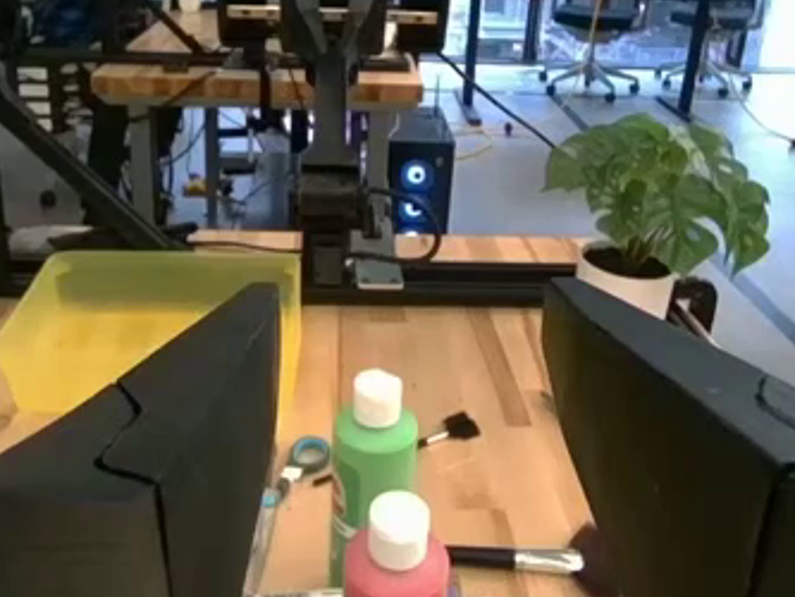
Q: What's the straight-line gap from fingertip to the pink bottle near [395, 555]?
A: 0.274 m.
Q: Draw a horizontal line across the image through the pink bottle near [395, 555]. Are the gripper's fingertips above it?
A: Yes.
